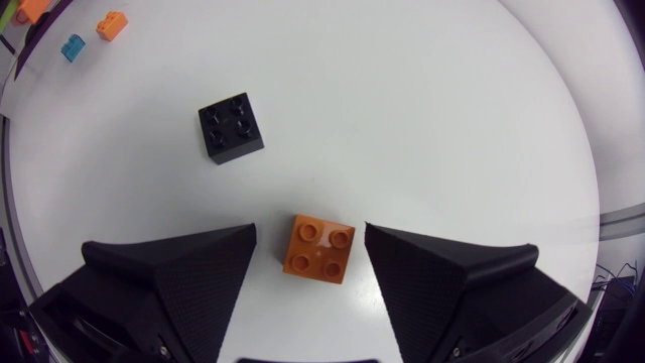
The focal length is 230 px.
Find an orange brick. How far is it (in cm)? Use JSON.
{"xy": [316, 256], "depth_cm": 10.9}
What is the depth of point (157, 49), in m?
0.150
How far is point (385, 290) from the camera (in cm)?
9.1
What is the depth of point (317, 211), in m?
0.134
